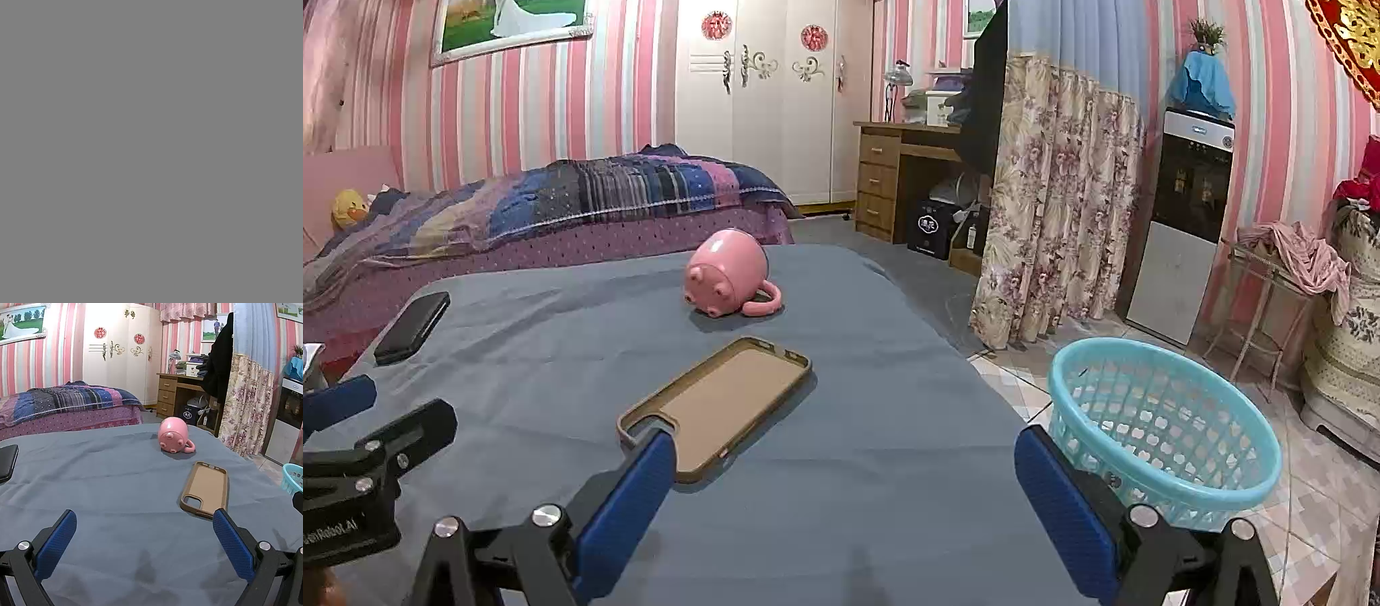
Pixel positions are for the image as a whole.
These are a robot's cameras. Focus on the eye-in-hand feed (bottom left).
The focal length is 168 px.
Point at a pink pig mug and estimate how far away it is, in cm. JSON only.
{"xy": [173, 435], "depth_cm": 38.2}
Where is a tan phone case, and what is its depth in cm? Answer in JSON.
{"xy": [206, 491], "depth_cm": 28.2}
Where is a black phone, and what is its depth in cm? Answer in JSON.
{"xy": [0, 468], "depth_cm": 27.3}
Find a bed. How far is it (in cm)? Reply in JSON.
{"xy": [30, 411], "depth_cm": 90.5}
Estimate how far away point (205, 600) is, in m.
0.12
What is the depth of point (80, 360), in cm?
222.2
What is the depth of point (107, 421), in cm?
126.3
